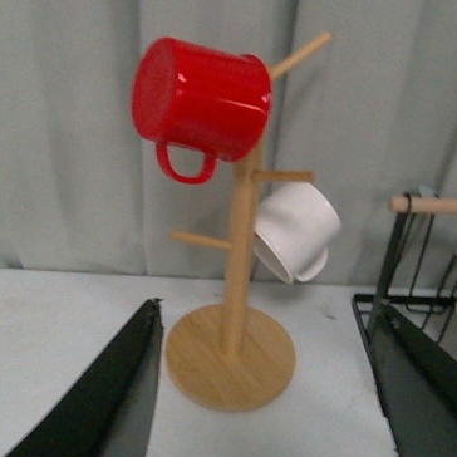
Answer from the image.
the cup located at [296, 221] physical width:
8.3 cm
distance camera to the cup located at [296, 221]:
42.7 cm
